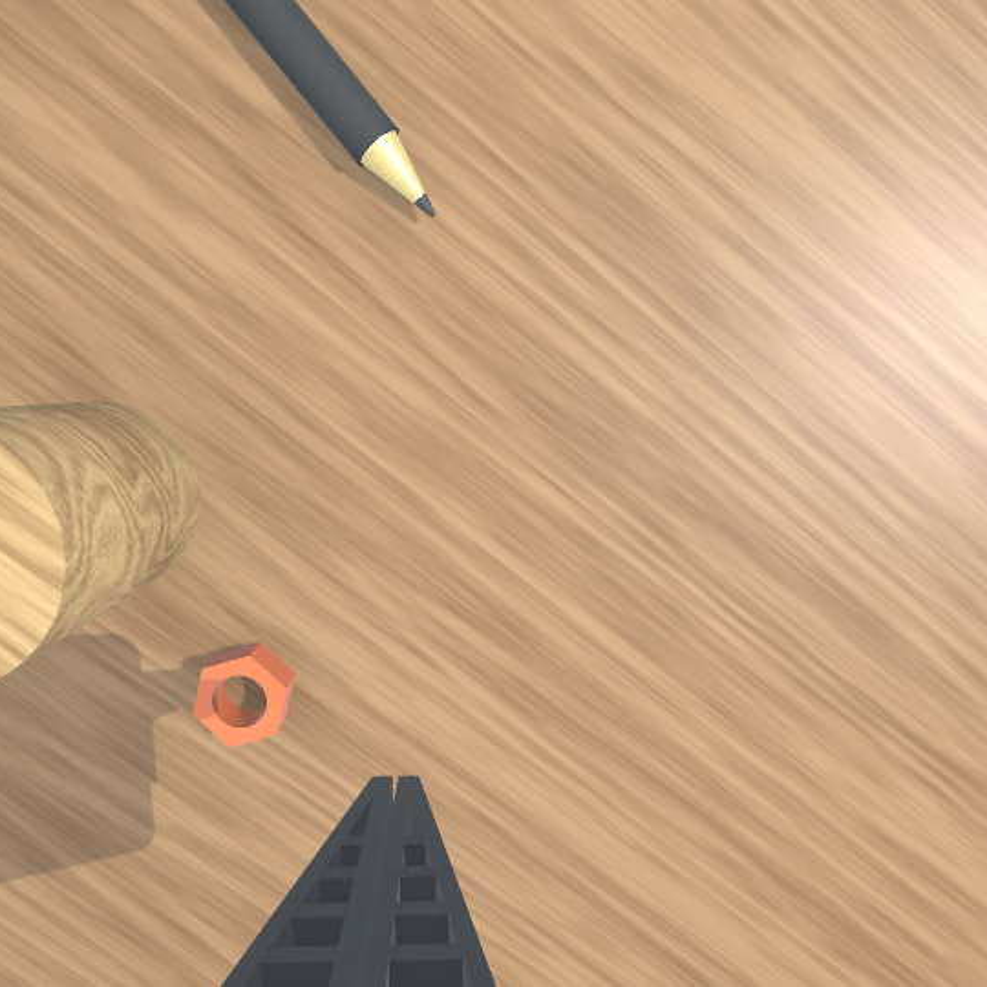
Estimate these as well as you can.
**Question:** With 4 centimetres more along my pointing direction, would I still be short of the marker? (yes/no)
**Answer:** yes

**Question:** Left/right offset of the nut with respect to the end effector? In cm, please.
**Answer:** 4.3 centimetres left

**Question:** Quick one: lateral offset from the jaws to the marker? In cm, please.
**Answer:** 1.6 centimetres left

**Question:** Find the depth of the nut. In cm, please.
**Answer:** 19.1 centimetres

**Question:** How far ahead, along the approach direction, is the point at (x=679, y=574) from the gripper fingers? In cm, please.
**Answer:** 7.2 centimetres

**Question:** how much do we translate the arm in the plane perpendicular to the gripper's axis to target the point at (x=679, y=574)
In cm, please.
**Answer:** 6.1 centimetres right, then 1.5 centimetres up

